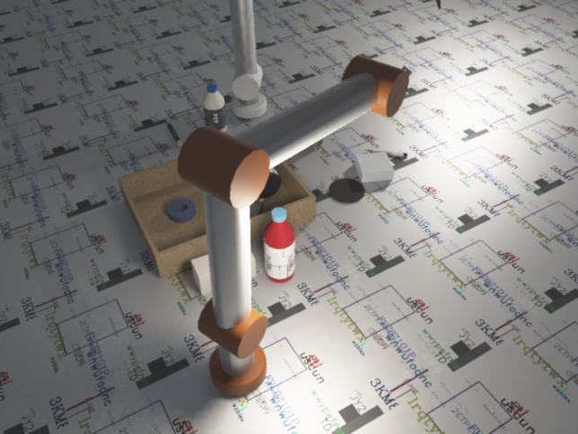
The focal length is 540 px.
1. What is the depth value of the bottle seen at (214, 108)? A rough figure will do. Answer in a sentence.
That's 154 centimetres.
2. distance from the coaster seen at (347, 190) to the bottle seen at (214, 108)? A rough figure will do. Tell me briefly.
Estimated: 45 centimetres.
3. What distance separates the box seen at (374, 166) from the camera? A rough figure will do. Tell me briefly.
Around 144 centimetres.
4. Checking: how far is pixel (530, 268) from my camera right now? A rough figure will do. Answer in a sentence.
The camera is 123 centimetres from pixel (530, 268).
